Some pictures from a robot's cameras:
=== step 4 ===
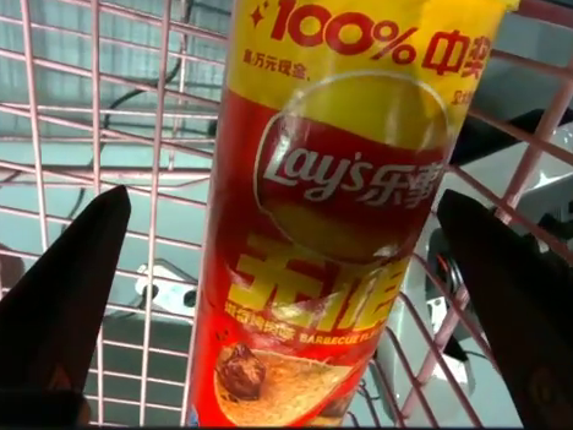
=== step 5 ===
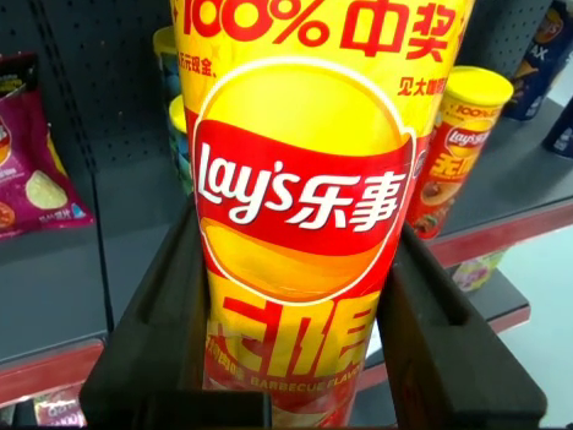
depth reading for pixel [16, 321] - 39.8 cm
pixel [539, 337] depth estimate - 157.0 cm
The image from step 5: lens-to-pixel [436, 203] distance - 51.7 cm
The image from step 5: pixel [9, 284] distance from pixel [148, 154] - 26.8 cm
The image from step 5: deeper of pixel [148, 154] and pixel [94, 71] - pixel [148, 154]
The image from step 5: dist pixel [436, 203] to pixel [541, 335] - 138.2 cm
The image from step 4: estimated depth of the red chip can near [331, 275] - 11.1 cm
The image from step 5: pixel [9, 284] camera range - 43.2 cm
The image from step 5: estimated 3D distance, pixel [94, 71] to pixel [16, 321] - 32.1 cm
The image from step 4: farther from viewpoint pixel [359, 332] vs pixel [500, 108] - pixel [500, 108]
